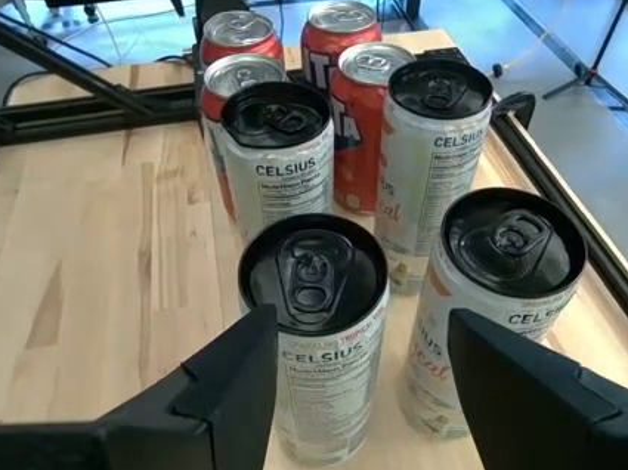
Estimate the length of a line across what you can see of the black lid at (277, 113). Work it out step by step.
Real size: about 5.3 cm
Opposite edges: (222, 117), (328, 111)
Apparent size = sqrt((328 - 222)^2 + (117 - 111)^2) = 106 px
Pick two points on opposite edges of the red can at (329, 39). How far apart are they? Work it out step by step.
Real size: about 6.8 cm
Opposite edges: (303, 65), (365, 5)
Apparent size = sqrt((365 - 303)^2 + (65 - 5)^2) = 86 px
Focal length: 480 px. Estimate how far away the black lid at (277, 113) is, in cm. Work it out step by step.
Distance = focal length * real size / apparent size = 480 * 5.3 / 106 = 24.0 cm
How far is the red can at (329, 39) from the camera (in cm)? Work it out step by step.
Distance = focal length * real size / apparent size = 480 * 6.8 / 86 = 38.0 cm
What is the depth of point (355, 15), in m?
0.370
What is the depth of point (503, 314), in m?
0.173
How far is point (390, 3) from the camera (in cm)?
285.6
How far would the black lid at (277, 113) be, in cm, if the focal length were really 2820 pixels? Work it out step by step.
Distance = focal length * real size / apparent size = 2820 * 5.3 / 106 = 141.0 cm
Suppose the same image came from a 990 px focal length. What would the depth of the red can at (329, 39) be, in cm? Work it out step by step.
Distance = focal length * real size / apparent size = 990 * 6.8 / 86 = 78.3 cm
